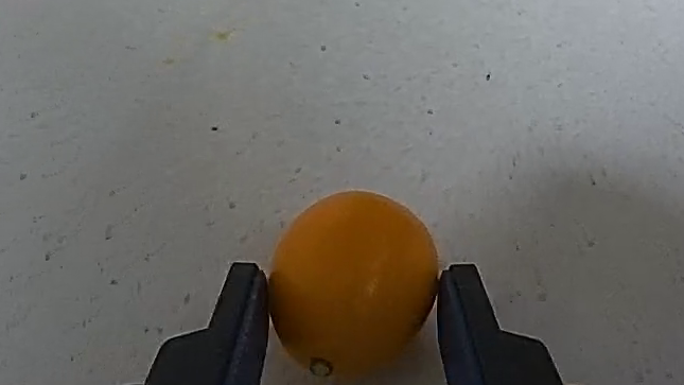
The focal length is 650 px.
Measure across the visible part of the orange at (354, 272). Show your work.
Physical size ≈ 3.6 cm
Edges: (320, 376), (381, 195)
Apparent size = √((381 − 320)² + (376 − 195)²) = 191 px
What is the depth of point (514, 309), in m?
0.14
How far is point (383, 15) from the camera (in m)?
0.20
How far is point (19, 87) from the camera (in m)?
0.19
